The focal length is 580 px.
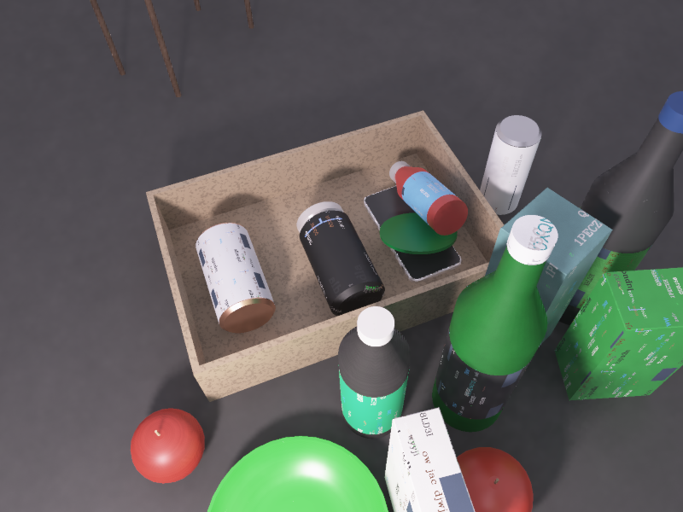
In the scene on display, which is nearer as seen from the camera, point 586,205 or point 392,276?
point 586,205

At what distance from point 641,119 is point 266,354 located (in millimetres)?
670

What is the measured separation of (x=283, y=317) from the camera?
2.285ft

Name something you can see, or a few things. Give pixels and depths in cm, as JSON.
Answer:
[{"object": "box", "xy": [625, 335], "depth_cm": 50.4}, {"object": "bottle", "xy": [429, 198], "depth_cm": 70.2}, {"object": "can", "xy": [510, 162], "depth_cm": 69.4}]

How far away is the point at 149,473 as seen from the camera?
1.814 ft

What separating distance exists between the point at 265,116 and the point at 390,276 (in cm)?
34.9

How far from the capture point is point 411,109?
902 mm

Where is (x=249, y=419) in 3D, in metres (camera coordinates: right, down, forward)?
(-0.099, 0.177, 0.629)

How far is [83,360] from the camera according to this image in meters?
0.674

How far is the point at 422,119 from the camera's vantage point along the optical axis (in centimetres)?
78.4

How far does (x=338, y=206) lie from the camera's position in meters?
0.723

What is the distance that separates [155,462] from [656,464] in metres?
0.498

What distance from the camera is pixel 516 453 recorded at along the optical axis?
601 millimetres

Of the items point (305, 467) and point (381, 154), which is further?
point (381, 154)

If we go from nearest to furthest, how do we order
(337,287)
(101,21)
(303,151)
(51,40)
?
1. (337,287)
2. (303,151)
3. (101,21)
4. (51,40)

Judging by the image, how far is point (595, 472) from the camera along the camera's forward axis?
589mm

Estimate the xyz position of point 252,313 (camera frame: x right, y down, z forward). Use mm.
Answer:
(-100, 65, 653)

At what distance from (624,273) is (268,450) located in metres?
0.379
